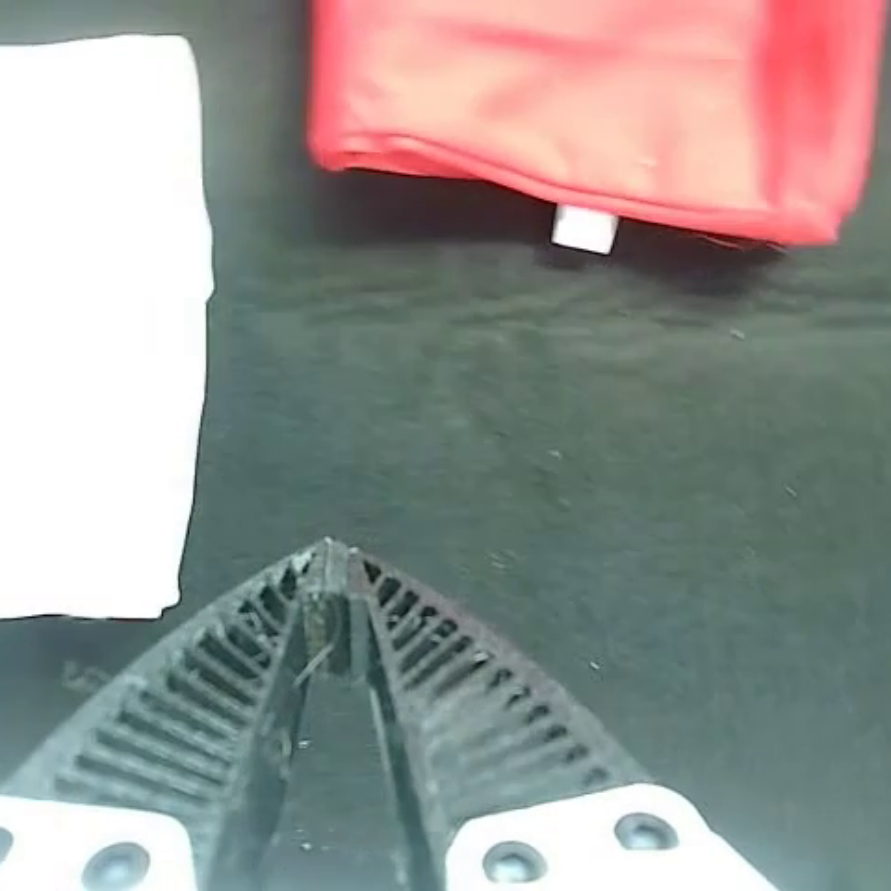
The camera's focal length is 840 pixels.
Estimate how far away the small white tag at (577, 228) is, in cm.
27.5
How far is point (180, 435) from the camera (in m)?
0.240
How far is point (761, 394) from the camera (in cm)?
26.2
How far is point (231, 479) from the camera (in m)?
0.241
